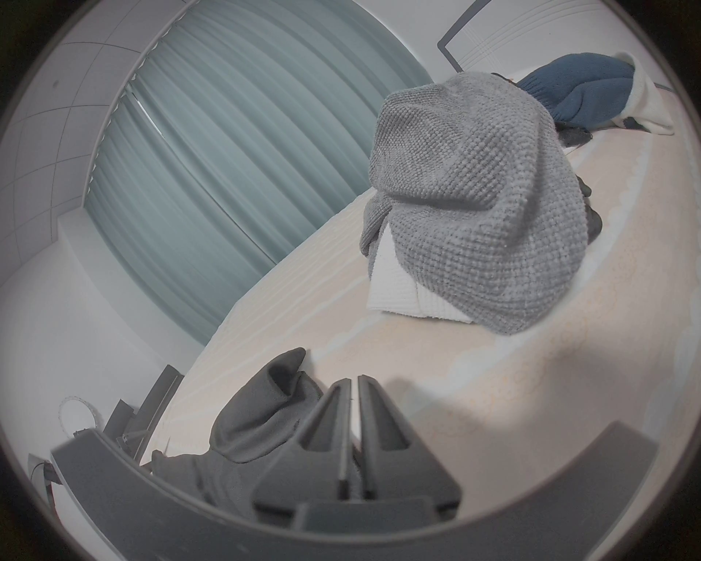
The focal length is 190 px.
Input: distance from camera to the point at column 366, row 262 in centimeters?
Output: Approximately 24.9 centimeters.
Input: Along the viewing direction, how far away is the point at column 446, row 426 in centimeters?
Output: Approximately 6.5 centimeters.
Input: Determine whether the point at column 302, row 182 is positioned at a distance of less than 60 centimeters from the camera.
Output: No.
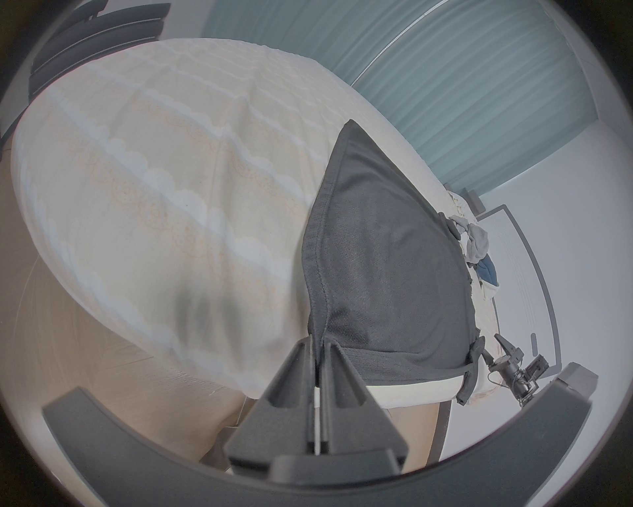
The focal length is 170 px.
Input: distance from camera to the point at column 392, row 336 in centimeters?
Output: Approximately 16.0 centimeters.
Input: Along the viewing direction, how far away is the point at column 346, row 231 in centimeters?
Output: Approximately 17.0 centimeters.
Input: Determine whether the point at column 159, row 256 is positioned at a distance of less than 3.6 centimeters from the camera.
Output: No.
